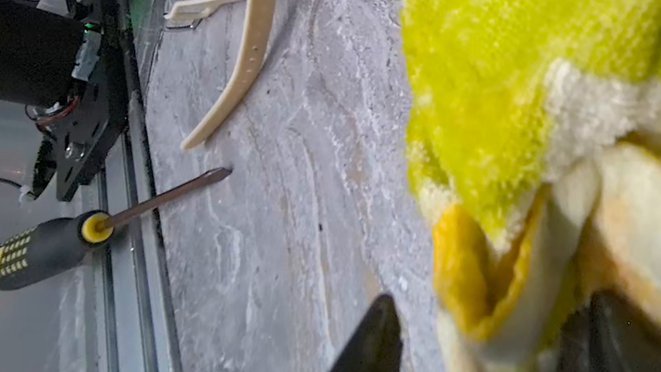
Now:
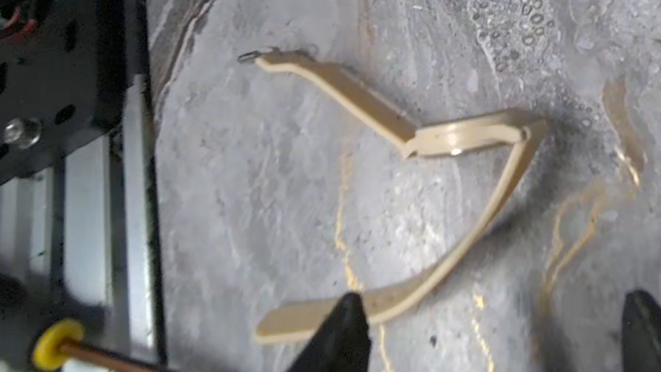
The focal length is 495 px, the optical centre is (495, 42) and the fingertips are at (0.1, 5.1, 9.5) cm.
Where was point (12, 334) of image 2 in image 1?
[69, 231]
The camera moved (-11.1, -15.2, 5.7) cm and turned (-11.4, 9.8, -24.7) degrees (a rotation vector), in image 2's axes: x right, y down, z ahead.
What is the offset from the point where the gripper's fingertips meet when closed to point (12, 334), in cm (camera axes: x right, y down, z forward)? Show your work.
Same point in image 1: (69, 231)
Lens distortion: small
With the camera's turn undone = (69, 231) rotated by (11.4, -9.8, 24.7) degrees = (-121, -91)
Disparity in y = -91 - 334 = -425 px
Pixels from centre = -91 - 42 = -133 px
Depth = (focal length * move down - pixels from centre * move ahead) / disparity = (495 * (-15.2) - (-133) * 5.7) / (-425) = (-7524 - (-758.1)) / (-425) = -6765.9 / (-425) = 15.9 cm
Right of the camera ~ -15.5 cm
Down from the camera ~ 8.8 cm
From the fingertips = (right, down, depth) - fingertips = (-15.5, 8.8, 15.9) - (0.1, 5.1, 9.5) = (-15.6, 3.7, 6.4) cm
Is that point where the fingertips would close? no
